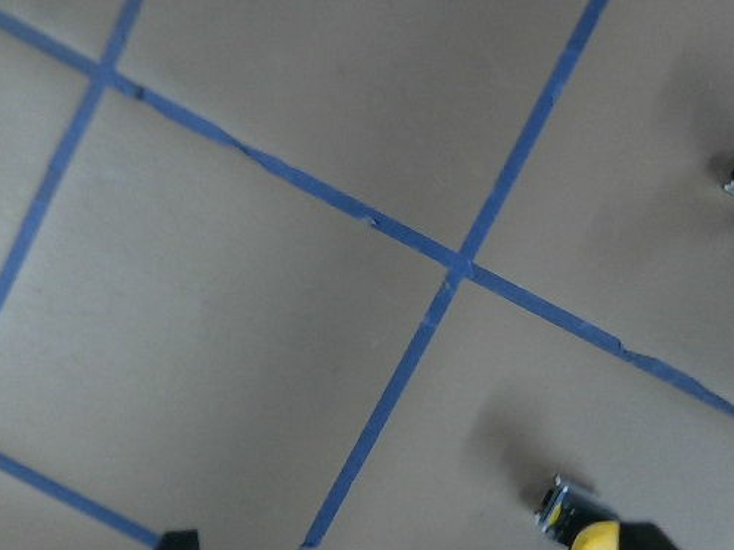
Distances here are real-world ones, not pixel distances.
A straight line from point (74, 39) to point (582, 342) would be 34.8 centimeters long.
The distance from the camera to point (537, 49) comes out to 39.9 centimeters.
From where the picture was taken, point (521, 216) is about 40.4 centimeters away.
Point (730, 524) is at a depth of 41.1 centimeters.
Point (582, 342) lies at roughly 40.7 centimeters from the camera.
